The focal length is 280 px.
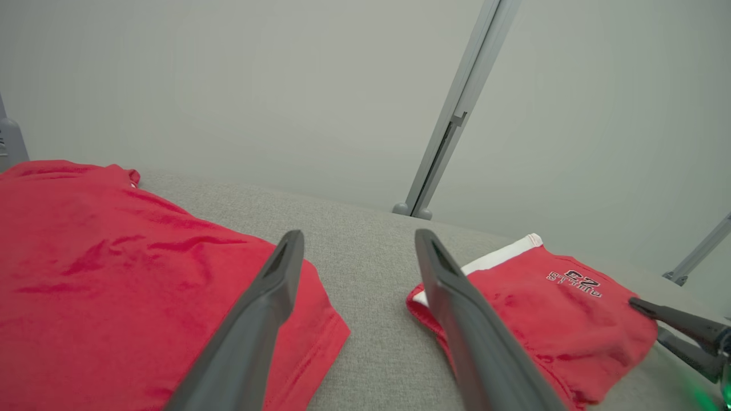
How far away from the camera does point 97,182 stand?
23.1cm

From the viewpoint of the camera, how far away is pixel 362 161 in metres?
0.69

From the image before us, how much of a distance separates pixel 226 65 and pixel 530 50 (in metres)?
0.63

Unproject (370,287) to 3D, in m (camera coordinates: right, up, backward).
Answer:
(0.004, -0.064, -0.251)

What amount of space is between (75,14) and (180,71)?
20.2 cm

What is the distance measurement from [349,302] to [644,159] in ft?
3.05

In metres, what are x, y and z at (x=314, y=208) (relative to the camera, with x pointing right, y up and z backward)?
(-0.066, 0.010, -0.364)

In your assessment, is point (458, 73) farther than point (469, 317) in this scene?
Yes

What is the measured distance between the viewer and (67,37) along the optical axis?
50.5cm

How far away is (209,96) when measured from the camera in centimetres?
58.7

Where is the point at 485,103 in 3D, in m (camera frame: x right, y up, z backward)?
(0.272, 0.257, -0.636)

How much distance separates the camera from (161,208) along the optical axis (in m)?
0.23

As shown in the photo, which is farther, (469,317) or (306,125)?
(306,125)

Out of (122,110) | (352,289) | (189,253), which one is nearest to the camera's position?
(189,253)

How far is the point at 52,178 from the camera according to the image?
228mm

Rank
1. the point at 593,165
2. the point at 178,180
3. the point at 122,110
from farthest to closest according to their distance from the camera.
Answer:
the point at 593,165 > the point at 122,110 > the point at 178,180

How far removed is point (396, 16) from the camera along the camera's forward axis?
1.775ft

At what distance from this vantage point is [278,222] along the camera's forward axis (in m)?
0.31

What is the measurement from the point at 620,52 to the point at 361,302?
31.42 inches

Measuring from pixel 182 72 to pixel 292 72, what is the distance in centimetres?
22.1

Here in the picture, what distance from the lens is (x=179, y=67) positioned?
554mm

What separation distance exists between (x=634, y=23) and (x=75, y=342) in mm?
968

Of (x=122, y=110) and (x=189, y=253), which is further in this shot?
(x=122, y=110)
